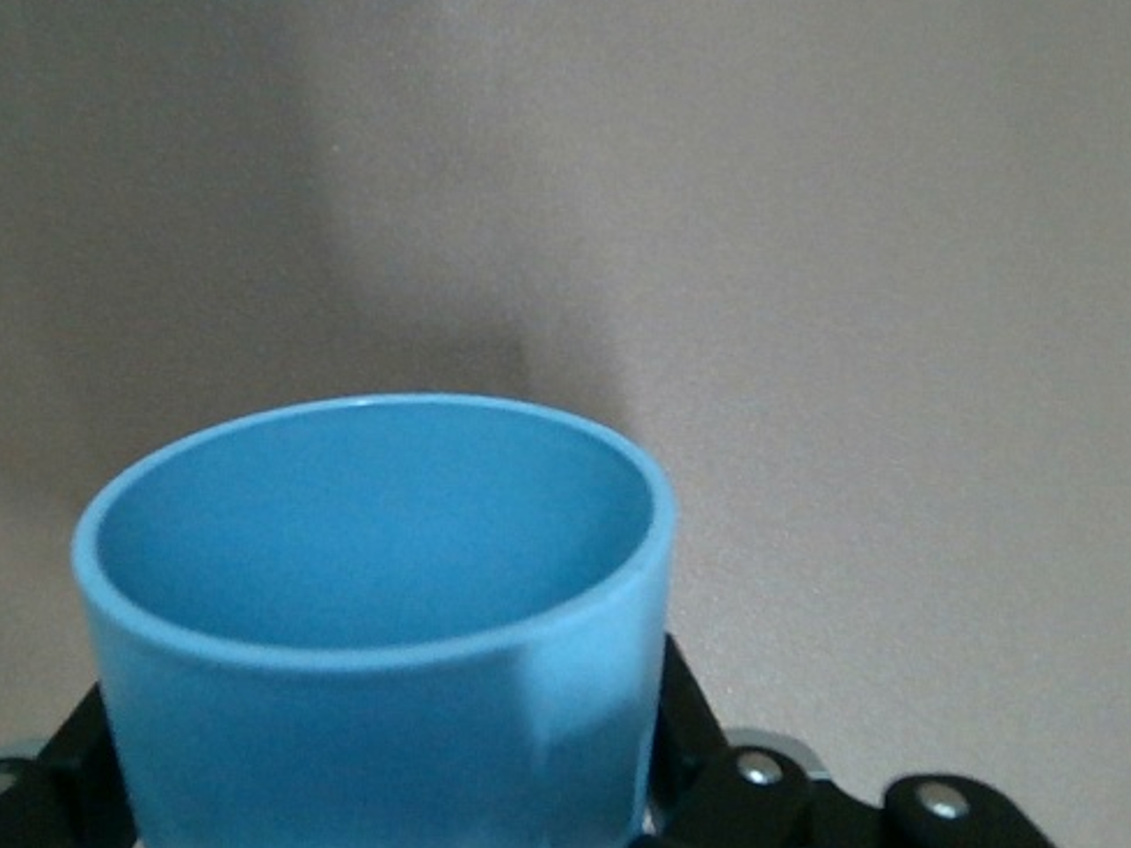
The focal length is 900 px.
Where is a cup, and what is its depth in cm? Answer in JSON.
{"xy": [378, 610], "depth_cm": 16.4}
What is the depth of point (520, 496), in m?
0.157
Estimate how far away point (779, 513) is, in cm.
17.8
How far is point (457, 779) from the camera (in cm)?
10.4
